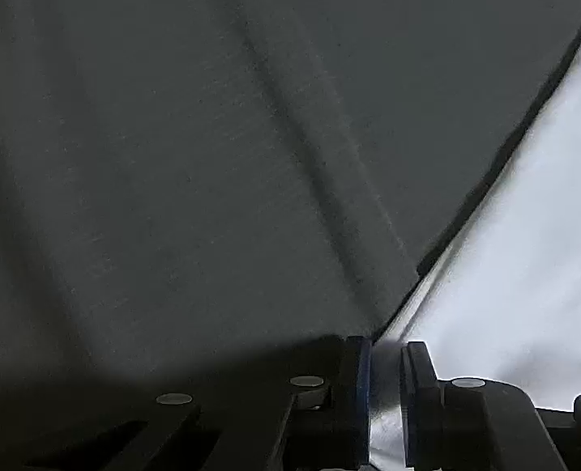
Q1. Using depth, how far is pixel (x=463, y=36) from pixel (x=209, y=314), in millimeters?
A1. Around 136 mm.

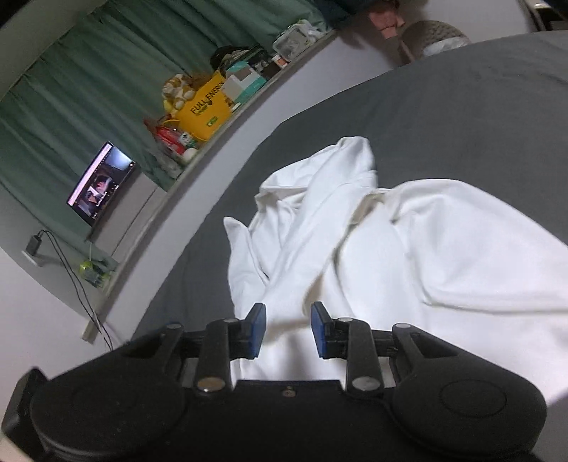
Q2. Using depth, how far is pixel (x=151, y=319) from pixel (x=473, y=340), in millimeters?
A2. Around 757 mm.

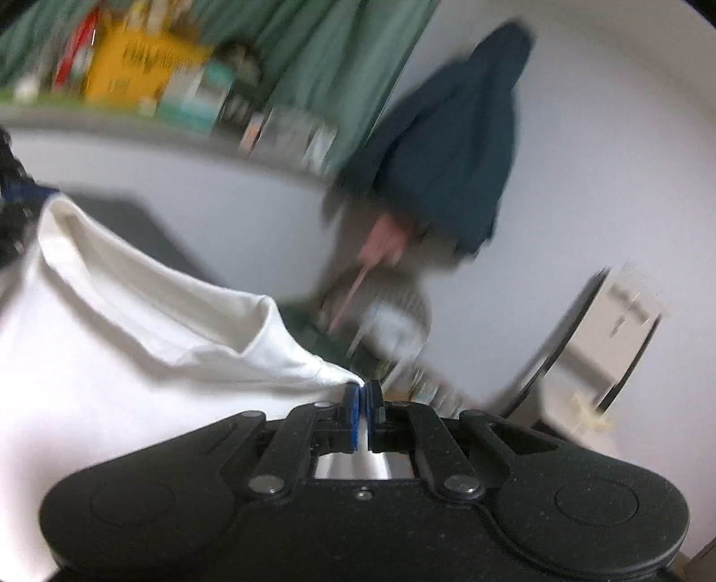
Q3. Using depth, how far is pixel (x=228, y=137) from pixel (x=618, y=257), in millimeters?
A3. Around 1503 mm.

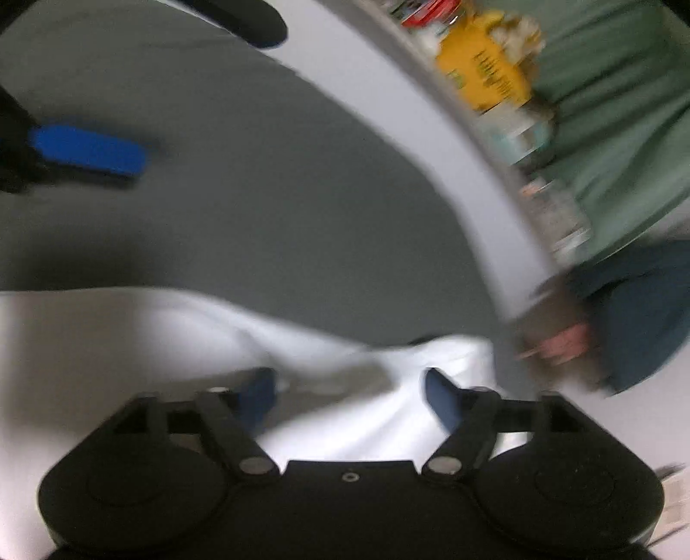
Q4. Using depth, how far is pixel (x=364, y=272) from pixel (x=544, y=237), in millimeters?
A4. Around 949 mm.

